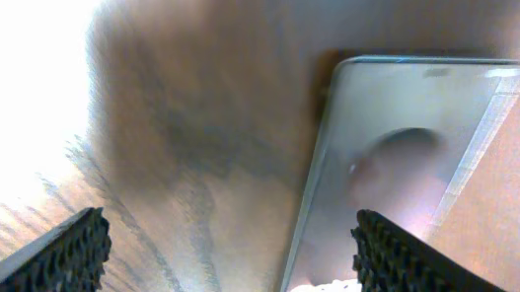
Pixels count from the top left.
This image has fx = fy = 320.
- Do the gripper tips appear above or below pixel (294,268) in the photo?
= above
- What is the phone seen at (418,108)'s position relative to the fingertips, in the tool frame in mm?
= 77 to the right, 16 up and 51 forward
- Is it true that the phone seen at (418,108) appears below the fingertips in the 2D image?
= no
